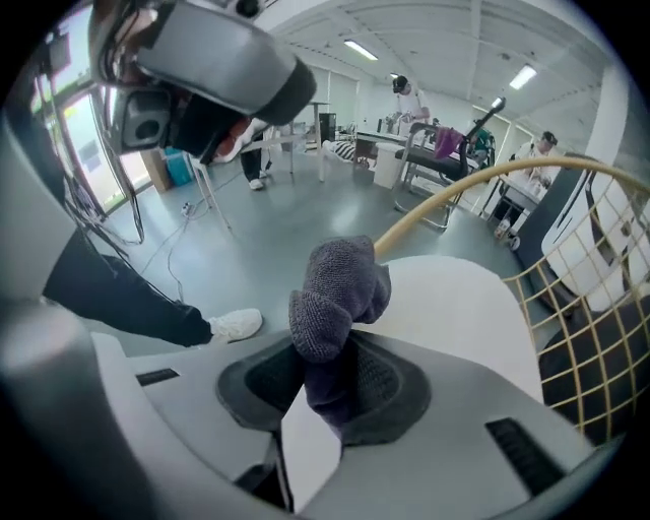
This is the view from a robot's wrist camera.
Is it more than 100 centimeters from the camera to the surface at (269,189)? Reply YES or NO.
YES.
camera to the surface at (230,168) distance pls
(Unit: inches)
79.6 inches.
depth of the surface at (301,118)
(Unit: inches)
131.7 inches.
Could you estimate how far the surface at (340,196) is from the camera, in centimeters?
126.9 centimeters.
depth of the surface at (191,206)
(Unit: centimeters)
122.6 centimeters.
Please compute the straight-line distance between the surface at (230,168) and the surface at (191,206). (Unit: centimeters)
120.7 centimeters.
